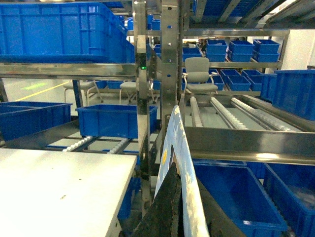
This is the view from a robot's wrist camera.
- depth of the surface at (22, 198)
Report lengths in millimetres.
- Estimated at 531 millimetres.
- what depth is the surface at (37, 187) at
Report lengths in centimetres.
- Its depth is about 57.3 centimetres.
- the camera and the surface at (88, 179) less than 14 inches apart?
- No.
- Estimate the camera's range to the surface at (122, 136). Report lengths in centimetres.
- Somewhere near 116.2 centimetres.
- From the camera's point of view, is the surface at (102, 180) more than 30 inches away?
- No.
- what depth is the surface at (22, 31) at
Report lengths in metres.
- It's 0.606 metres away.
